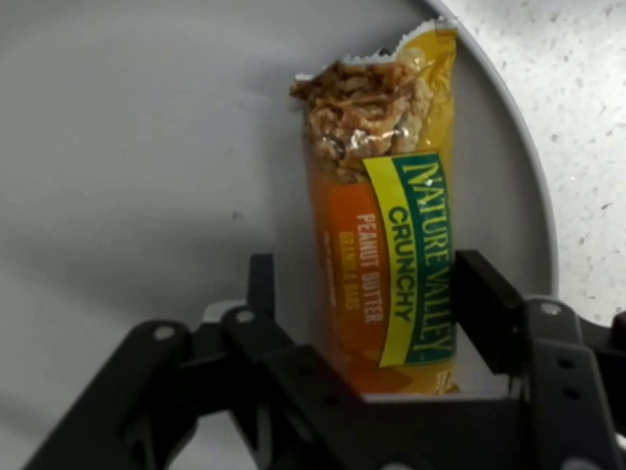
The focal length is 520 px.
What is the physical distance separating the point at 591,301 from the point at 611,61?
0.082 metres

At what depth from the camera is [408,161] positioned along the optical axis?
0.476 feet

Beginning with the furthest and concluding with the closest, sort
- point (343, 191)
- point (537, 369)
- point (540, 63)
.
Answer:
point (540, 63)
point (343, 191)
point (537, 369)

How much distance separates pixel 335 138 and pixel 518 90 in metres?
0.068

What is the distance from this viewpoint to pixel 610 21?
16.7 cm

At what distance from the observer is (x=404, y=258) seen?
0.489 ft

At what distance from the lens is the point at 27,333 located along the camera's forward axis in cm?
18.6

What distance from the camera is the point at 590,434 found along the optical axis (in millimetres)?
79

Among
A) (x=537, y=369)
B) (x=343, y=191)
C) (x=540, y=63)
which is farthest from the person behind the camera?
(x=540, y=63)

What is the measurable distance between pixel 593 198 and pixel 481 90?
0.191 feet

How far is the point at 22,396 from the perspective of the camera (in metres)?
0.193

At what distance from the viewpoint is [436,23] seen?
14.8cm

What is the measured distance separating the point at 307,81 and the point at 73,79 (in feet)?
0.254

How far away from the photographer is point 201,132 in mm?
168

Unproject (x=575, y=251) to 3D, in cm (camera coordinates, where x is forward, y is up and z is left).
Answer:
(18.8, -0.6, -9.0)

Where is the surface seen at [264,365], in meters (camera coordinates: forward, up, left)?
(0.096, -0.024, 0.009)

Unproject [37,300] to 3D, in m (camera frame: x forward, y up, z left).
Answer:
(0.182, -0.024, 0.101)

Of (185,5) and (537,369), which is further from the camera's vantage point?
(185,5)

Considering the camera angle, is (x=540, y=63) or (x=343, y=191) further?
(x=540, y=63)

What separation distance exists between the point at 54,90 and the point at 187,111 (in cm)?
4.5

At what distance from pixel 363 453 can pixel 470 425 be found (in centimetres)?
2.6

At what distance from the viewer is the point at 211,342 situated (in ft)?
0.385

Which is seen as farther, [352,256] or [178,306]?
[178,306]
